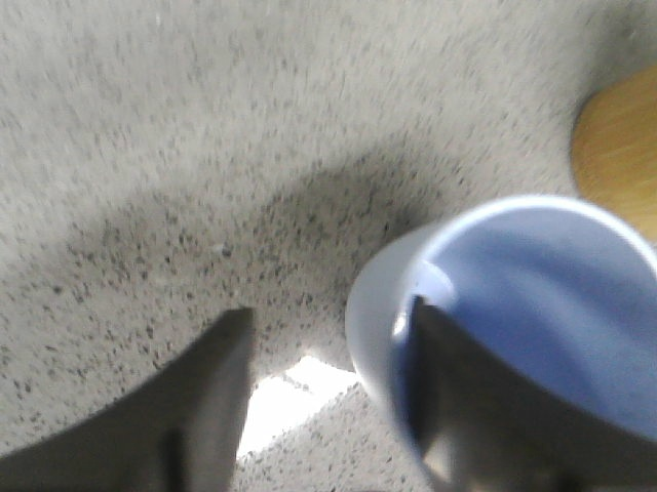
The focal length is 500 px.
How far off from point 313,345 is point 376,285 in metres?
0.047

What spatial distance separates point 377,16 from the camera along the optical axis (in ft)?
0.752

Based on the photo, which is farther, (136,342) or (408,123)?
(408,123)

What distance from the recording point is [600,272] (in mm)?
145

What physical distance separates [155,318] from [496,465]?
0.154 meters

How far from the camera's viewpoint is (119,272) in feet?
0.648

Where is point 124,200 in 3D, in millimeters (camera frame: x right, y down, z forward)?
(-81, -9, 200)

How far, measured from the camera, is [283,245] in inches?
8.34

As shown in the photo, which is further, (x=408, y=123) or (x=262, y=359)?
(x=408, y=123)

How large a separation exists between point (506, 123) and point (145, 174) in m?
0.164

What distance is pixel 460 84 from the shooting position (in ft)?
0.771

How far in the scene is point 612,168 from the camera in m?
0.222

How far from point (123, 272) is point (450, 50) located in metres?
0.173

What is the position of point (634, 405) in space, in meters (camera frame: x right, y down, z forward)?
(0.082, 0.049, 0.137)

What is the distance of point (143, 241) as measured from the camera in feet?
0.657

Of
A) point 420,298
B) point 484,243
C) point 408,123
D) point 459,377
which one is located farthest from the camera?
point 408,123

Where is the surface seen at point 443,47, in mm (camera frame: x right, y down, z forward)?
(53, -82, 235)

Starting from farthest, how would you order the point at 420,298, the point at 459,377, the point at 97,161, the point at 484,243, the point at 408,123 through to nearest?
the point at 408,123 > the point at 97,161 > the point at 484,243 > the point at 420,298 > the point at 459,377

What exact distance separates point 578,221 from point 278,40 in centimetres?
14.7

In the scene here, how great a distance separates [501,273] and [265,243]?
3.70 inches

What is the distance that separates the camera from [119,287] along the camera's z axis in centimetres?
19.7

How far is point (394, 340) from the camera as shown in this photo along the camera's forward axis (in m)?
0.123

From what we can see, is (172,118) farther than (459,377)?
Yes
